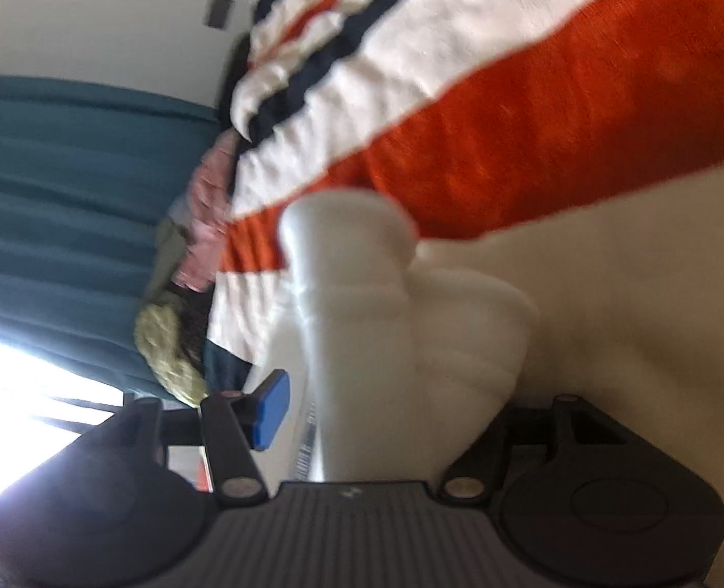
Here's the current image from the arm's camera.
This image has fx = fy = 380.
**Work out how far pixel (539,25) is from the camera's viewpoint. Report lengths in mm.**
Looks like 119 mm.

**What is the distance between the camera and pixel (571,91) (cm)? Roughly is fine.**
I'd estimate 11 cm.

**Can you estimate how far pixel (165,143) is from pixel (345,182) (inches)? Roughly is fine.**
Just about 68 in.

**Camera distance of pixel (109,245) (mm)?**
Looks like 1431 mm.

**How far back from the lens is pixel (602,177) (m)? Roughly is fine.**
About 0.10 m.

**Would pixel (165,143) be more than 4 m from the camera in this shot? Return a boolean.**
false

